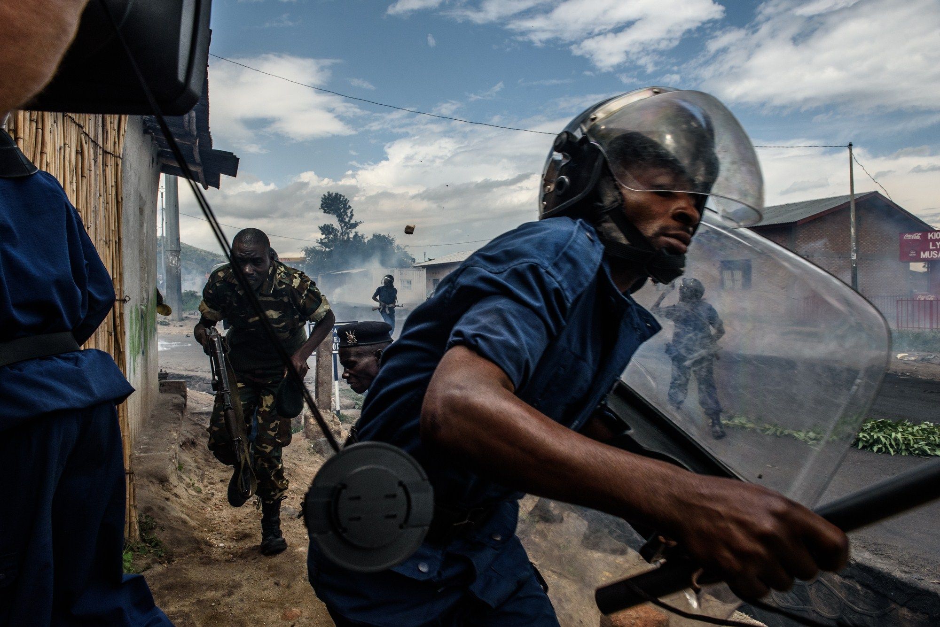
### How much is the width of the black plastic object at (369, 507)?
about 0.20 metres

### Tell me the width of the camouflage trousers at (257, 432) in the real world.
about 0.37 metres

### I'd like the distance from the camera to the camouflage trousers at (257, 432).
about 3.49 metres

